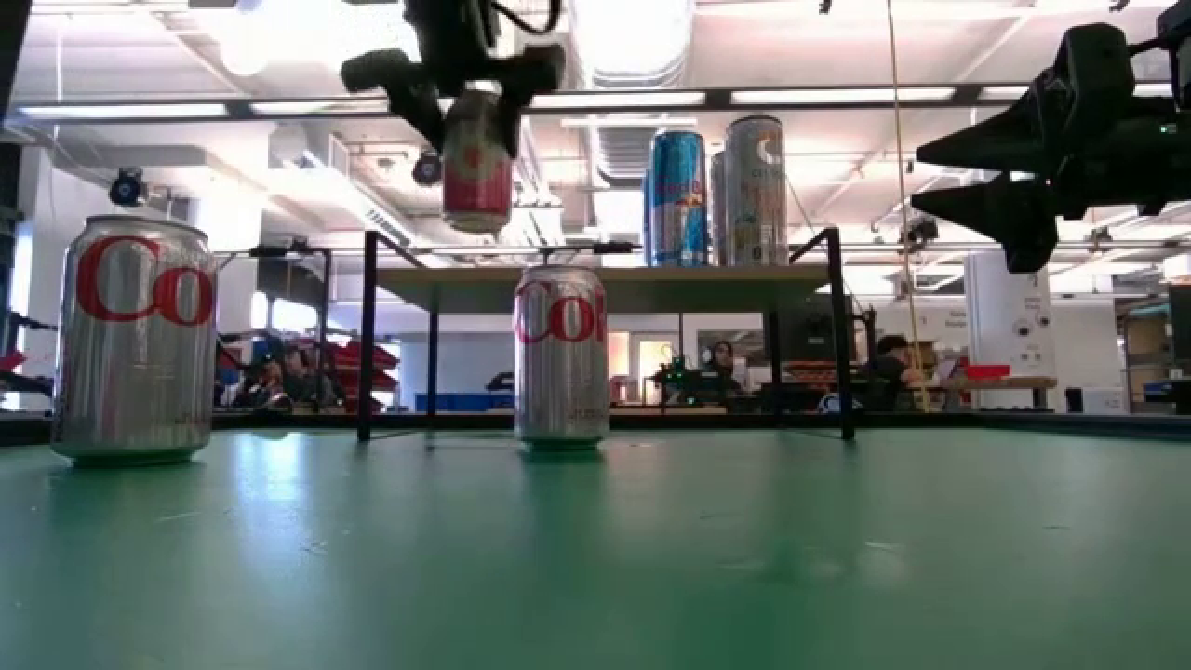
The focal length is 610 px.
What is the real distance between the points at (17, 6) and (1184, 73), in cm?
77.4
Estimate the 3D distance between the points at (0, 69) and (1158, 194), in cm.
76.2
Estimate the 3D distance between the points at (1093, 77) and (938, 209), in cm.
13.3
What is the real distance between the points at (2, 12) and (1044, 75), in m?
0.710
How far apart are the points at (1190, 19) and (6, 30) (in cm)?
77.5
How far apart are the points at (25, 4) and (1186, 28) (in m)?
0.774
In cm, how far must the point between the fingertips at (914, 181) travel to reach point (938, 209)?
3.2
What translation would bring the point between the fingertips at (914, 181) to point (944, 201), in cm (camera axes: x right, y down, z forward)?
2.9, 1.2, 1.2
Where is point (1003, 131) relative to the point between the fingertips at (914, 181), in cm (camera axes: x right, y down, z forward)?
3.4, -2.1, -4.7
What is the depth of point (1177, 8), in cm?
39.7
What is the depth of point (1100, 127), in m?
0.348
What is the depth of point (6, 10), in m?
0.403
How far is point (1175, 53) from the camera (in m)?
0.399
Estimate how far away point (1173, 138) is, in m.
0.372
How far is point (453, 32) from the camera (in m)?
0.476
